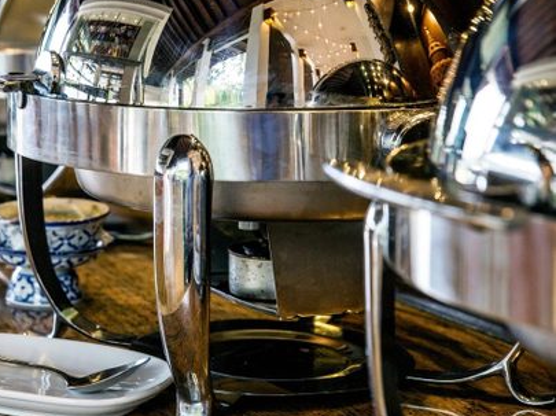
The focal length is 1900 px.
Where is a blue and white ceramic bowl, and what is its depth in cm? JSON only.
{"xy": [62, 240], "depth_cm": 190.4}
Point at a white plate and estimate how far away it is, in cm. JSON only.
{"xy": [25, 380], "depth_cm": 160.9}
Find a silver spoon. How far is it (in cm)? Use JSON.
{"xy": [66, 376], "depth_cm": 159.8}
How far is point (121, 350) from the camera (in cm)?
167.4
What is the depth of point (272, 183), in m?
1.511
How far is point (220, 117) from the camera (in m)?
1.481
